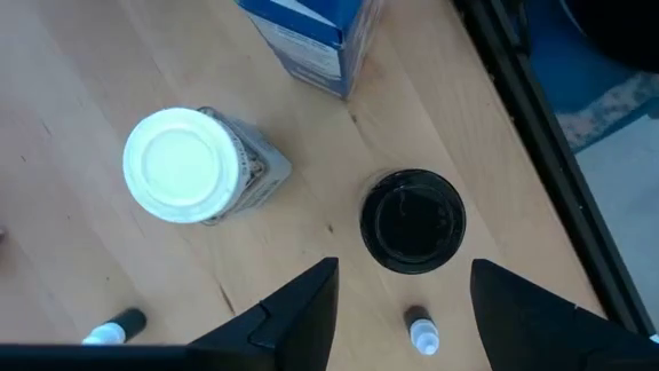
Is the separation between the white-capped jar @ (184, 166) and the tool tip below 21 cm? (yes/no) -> yes
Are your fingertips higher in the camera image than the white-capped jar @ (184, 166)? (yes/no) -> no
